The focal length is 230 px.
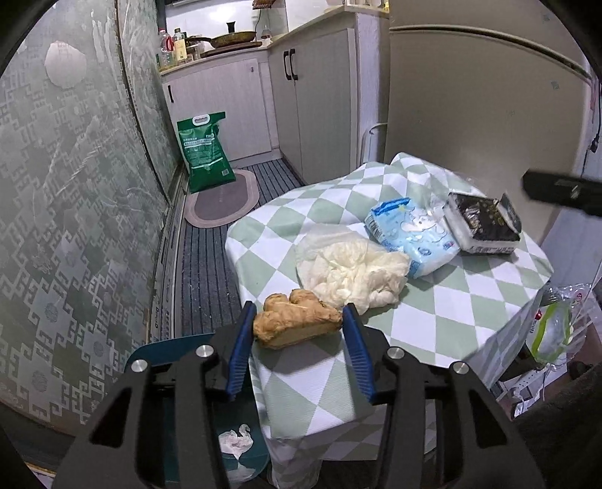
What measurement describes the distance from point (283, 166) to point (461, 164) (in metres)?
1.108

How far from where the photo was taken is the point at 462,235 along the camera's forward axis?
0.153m

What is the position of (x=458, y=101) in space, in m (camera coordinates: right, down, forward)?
(0.255, -0.236, 0.244)

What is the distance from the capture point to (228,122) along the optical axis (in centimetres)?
111.3

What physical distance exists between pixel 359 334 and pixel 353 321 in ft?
0.035

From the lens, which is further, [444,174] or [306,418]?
[444,174]

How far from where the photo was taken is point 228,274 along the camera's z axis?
2.466ft

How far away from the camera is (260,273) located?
162mm

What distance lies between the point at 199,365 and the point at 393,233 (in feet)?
0.517

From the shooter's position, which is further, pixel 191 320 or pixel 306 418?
pixel 191 320

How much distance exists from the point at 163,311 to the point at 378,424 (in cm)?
63.1

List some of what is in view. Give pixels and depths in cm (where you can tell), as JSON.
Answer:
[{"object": "desk", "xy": [489, 286], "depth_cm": 13.3}, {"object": "ginger", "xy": [297, 324], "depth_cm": 10.9}, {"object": "bin", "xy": [240, 451]}]

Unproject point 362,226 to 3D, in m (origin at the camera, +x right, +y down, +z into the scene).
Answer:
(0.056, -0.021, 0.200)

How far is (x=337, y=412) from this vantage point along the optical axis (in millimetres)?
93

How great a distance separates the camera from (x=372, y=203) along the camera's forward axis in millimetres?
211

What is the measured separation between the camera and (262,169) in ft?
4.221

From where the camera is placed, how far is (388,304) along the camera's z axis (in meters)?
0.142

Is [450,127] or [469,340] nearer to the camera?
[469,340]
